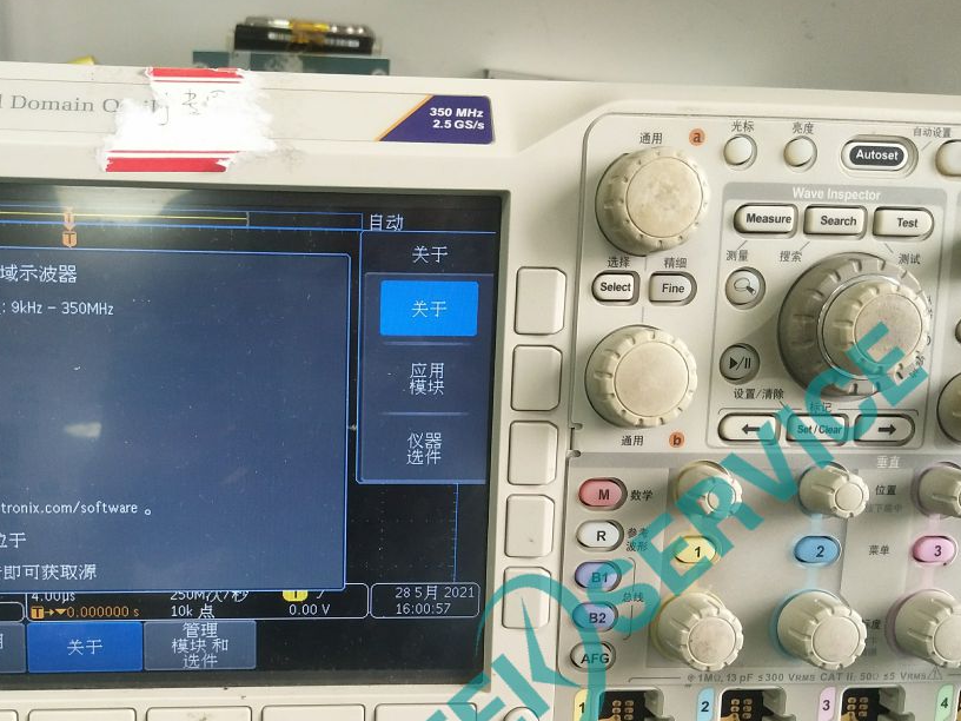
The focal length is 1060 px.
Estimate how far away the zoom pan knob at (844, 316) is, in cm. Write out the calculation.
Endpoints: (777, 322), (931, 322)
True size ≈ 3.6 cm
Apparent size = 931 - 777 = 154 px
Distance from the camera = focal length × true size / apparent size = 1060 × 3.6 / 154 = 24.8 cm
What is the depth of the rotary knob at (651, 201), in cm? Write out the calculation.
Endpoints: (594, 200), (707, 200)
True size ≈ 2.6 cm
Apparent size = 707 - 594 = 113 px
Distance from the camera = focal length × true size / apparent size = 1060 × 2.6 / 113 = 24.4 cm
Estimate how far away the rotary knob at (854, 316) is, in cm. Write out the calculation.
Endpoints: (777, 321), (931, 321)
True size ≈ 3.6 cm
Apparent size = 931 - 777 = 154 px
Distance from the camera = focal length × true size / apparent size = 1060 × 3.6 / 154 = 24.8 cm
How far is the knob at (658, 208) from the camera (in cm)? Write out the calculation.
Endpoints: (594, 201), (706, 201)
True size ≈ 2.6 cm
Apparent size = 706 - 594 = 112 px
Distance from the camera = focal length × true size / apparent size = 1060 × 2.6 / 112 = 24.6 cm
